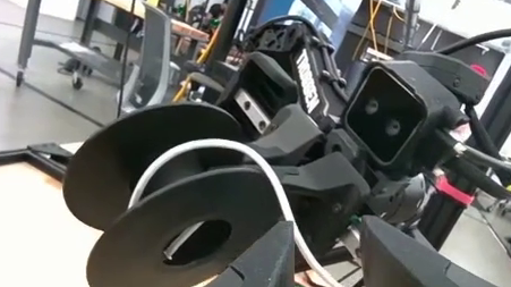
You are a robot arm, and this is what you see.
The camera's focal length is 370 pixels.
Looking through the gripper camera, what's the vertical distance between the gripper's aim line and the small black reel at <111, 160>? 1.8 cm up.
If the hand keeps moving straight where it points, how far until the fingertips are level with the small black reel at <111, 160>? ~1.9 cm.
Relative to my fingertips, how far to the side is the small black reel at <111, 160>? 7.0 cm left.
